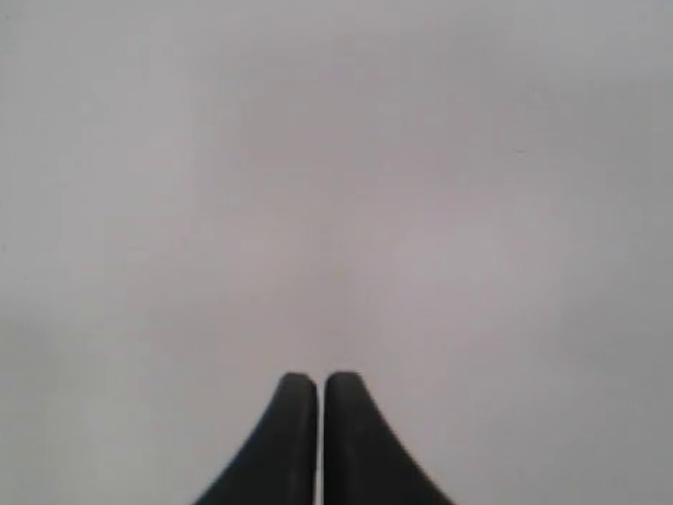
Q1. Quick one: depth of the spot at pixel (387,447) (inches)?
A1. 3.6 in

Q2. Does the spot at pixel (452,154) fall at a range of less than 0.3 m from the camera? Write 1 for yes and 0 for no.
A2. 0

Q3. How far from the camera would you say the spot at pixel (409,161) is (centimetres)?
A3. 62.1 cm

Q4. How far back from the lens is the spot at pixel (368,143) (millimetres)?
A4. 623 mm

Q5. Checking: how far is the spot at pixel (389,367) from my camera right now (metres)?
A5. 0.623 m

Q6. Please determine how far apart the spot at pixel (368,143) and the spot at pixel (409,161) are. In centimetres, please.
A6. 4.0 cm

